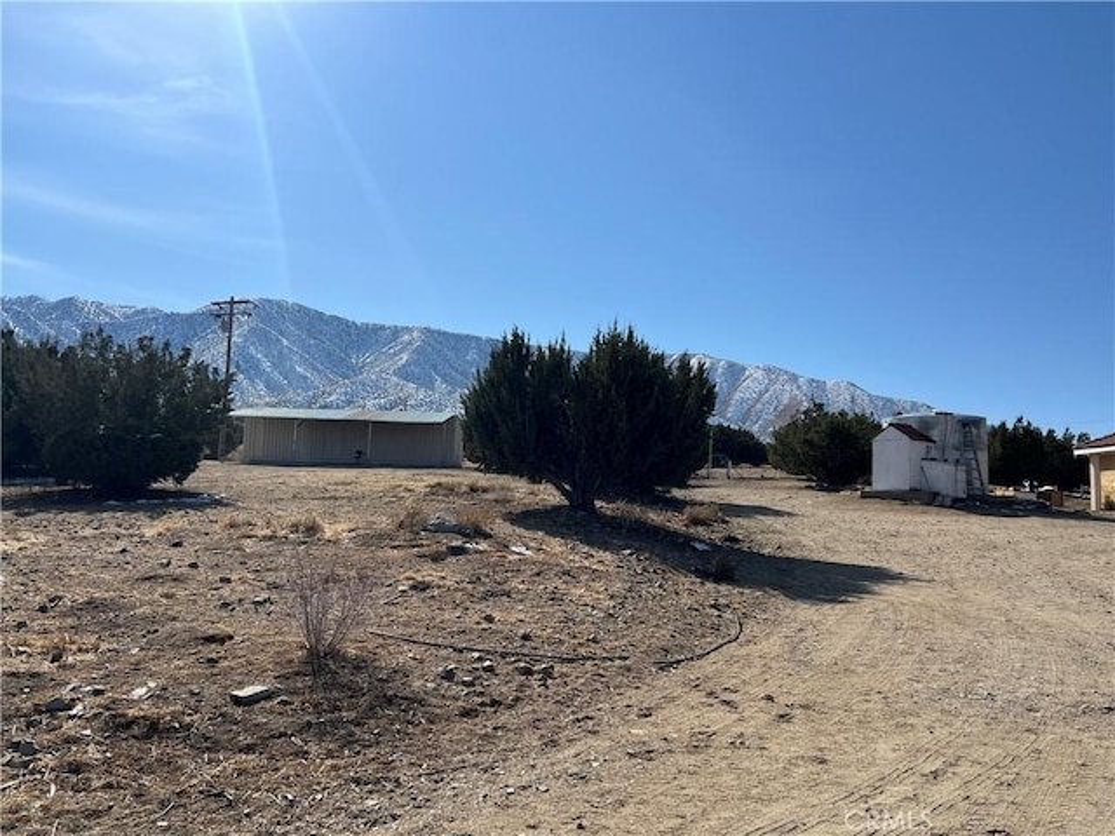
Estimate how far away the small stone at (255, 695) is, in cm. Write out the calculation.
Edge pixels: (230, 701), (276, 689)
Physical span ≈ 30.1 cm
Apparent span = √((276 − 230)² + (701 − 689)²) = 48 px
Focal length ≈ 870 px
Distance from the camera = focal length × physical span ÷ apparent span = 870 × 30.1 ÷ 48 = 545.6 cm
